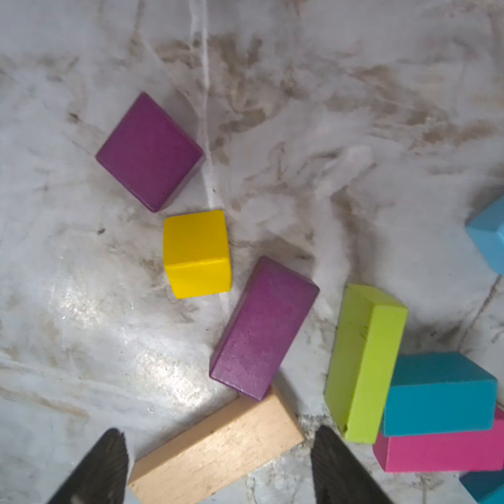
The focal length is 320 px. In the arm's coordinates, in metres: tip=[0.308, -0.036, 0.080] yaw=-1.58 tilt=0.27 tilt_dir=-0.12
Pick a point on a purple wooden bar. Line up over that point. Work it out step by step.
Purple wooden bar: at (264, 328)
Spot straight below the gripper: (216, 348)
Gap right in the image ≈ 0.022 m
Gap up in the image ≈ 0.010 m
Image right, in the arm's axes = (cos(yaw), sin(yaw)) = (cos(-1.58), sin(-1.58)) = (-0.009, -1.000)
Image up, in the arm's axes = (-sin(yaw), cos(yaw)) = (1.000, -0.009)
Move = gap right × image right + gap up × image up = 0.022 × (-0.009, -1.000) + 0.010 × (1.000, -0.009) = (0.010, -0.022) m
Goal = tip + move = (0.308, -0.036) + (0.010, -0.022) = (0.318, -0.058) m
Distance to move = √(0.010² + (-0.022)²) = 0.024 m
Lined up before moving (within 0.02 m)? 0.024 ≥ 0.02, so no
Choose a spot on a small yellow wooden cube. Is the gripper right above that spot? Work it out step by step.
Small yellow wooden cube: at (197, 253)
Spot straight below the gripper: (216, 348)
Gap right in the image ≈ -0.008 m
Gap up in the image ≈ 0.043 m
Image right, in the arm's axes = (cos(yaw), sin(yaw)) = (cos(-1.58), sin(-1.58)) = (-0.009, -1.000)
Image up, in the arm's axes = (-sin(yaw), cos(yaw)) = (1.000, -0.009)
Move = gap right × image right + gap up × image up = -0.008 × (-0.009, -1.000) + 0.043 × (1.000, -0.009) = (0.043, 0.008) m
Goal = tip + move = (0.308, -0.036) + (0.043, 0.008) = (0.351, -0.028) m
Distance to move = √(0.043² + 0.008²) = 0.044 m
Lined up (within 0.02 m)? 0.044 ≥ 0.02, so no
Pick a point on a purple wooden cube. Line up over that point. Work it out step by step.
Purple wooden cube: at (148, 151)
Spot straight below the gripper: (216, 348)
Gap right in the image ≈ -0.025 m
Gap up in the image ≈ 0.081 m
Image right, in the arm's axes = (cos(yaw), sin(yaw)) = (cos(-1.58), sin(-1.58)) = (-0.009, -1.000)
Image up, in the arm's axes = (-sin(yaw), cos(yaw)) = (1.000, -0.009)
Move = gap right × image right + gap up × image up = -0.025 × (-0.009, -1.000) + 0.081 × (1.000, -0.009) = (0.081, 0.024) m
Goal = tip + move = (0.308, -0.036) + (0.081, 0.024) = (0.389, -0.012) m
Distance to move = √(0.081² + 0.024²) = 0.084 m
Lined up before moving (within 0.02 m)? 0.084 ≥ 0.02, so no
